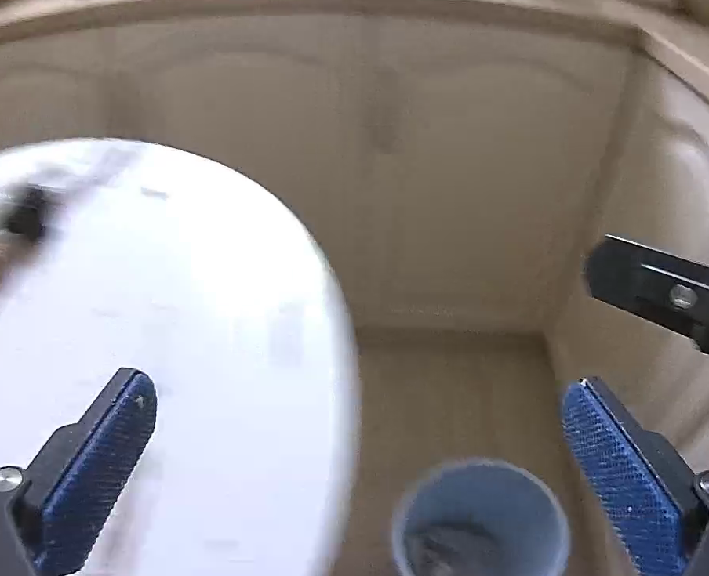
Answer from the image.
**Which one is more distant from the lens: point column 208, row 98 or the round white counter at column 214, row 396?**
I think point column 208, row 98.

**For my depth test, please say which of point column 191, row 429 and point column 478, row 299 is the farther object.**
Point column 478, row 299 lies farther out.

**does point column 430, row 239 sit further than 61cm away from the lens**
Yep

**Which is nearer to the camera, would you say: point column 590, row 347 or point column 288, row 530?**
point column 288, row 530

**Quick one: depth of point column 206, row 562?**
Its depth is about 19.8cm.

